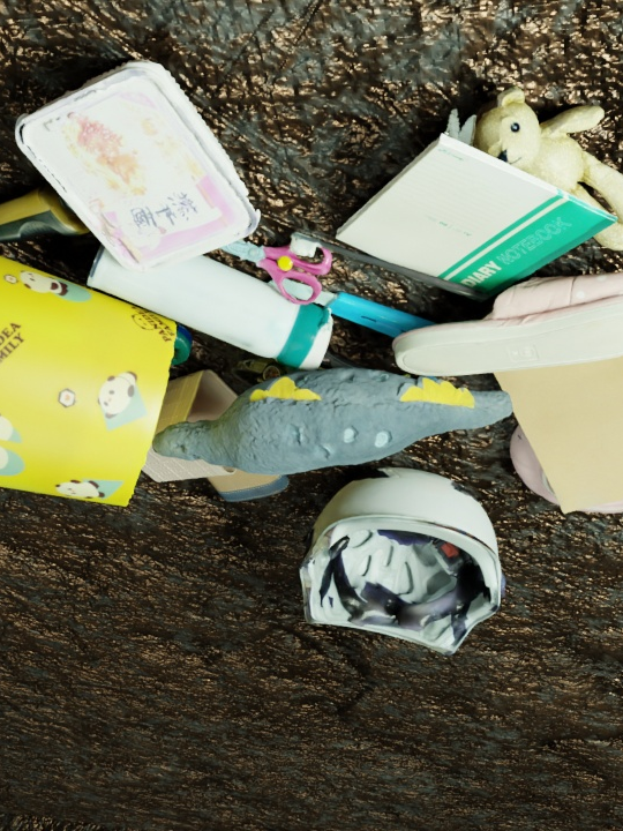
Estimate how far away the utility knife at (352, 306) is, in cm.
99.6
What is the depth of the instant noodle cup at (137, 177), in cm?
85.0
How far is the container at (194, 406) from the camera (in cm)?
114.5
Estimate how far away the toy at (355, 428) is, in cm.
99.0
